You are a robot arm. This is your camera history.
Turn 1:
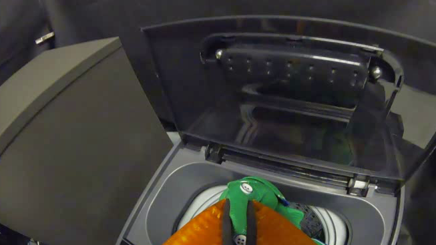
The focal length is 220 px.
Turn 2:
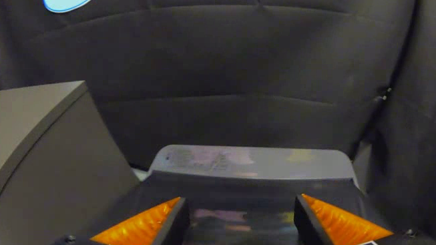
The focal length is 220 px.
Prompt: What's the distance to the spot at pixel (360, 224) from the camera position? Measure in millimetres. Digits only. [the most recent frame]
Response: 88

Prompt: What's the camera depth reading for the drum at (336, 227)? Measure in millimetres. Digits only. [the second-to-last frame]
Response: 253

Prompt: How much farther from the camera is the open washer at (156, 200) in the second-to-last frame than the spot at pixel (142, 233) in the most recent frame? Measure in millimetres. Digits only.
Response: 190

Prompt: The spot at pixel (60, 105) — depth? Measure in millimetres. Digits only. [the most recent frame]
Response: 233

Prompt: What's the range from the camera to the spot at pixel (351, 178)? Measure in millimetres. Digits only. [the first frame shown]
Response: 243

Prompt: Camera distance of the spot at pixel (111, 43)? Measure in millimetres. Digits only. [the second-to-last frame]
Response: 242

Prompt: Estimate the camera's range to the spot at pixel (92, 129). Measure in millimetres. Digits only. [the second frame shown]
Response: 309

